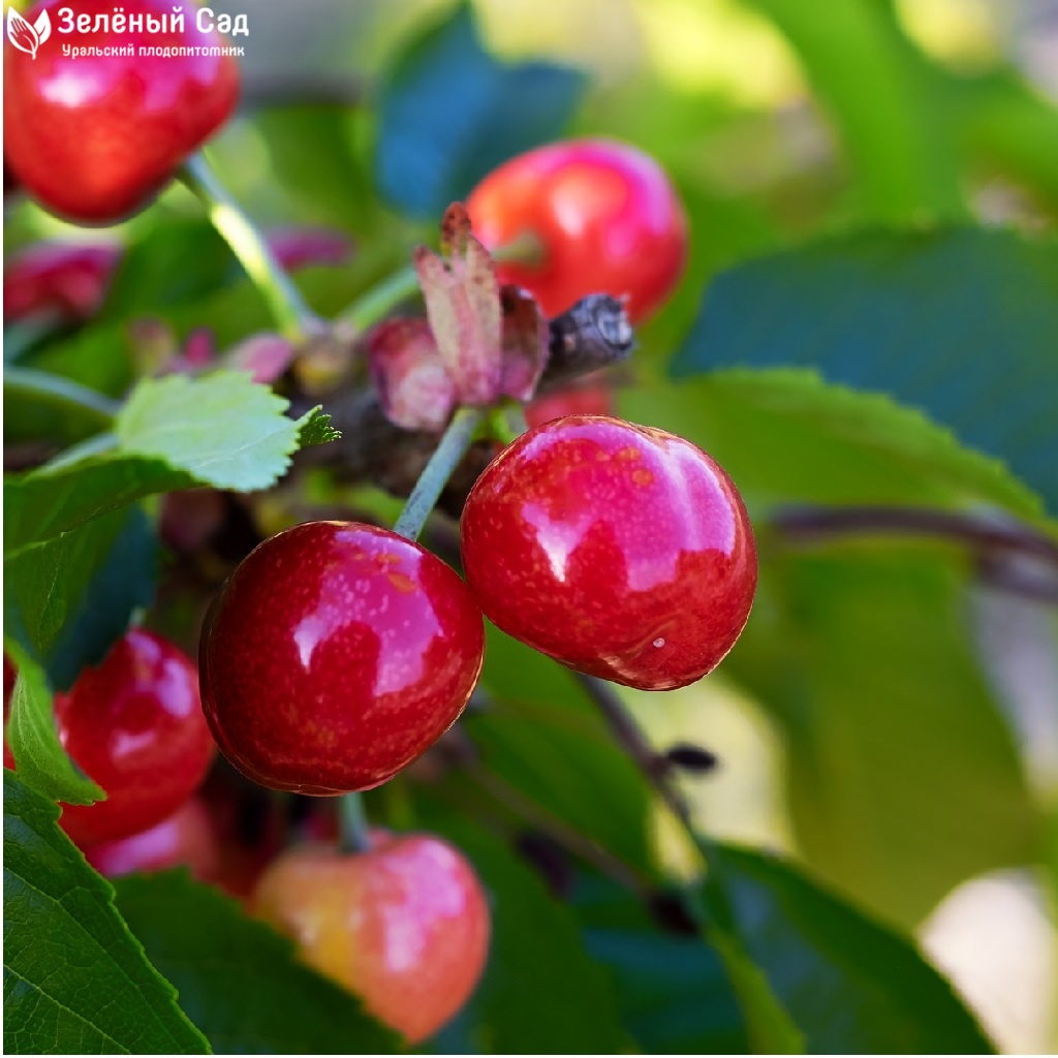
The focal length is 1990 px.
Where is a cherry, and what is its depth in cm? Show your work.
Position in the image: (613, 552)
Edges: (477, 481), (746, 619)
Span in pixels = √((746 − 477)² + (619 − 481)²) = 302 px
Actual span ≈ 2.3 cm
Depth = focal length × actual span ÷ span in pixels = 1990 × 2.3 ÷ 302 = 15.2 cm
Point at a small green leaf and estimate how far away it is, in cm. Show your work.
Position in the image: (212, 429)
Edges: (121, 411), (297, 445)
Span in pixels = √((297 − 121)² + (445 − 411)²) = 179 px
Actual span ≈ 1.4 cm
Depth = focal length × actual span ÷ span in pixels = 1990 × 1.4 ÷ 179 = 15.6 cm
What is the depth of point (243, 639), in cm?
15.3
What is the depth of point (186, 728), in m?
0.177
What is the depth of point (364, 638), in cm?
15.0
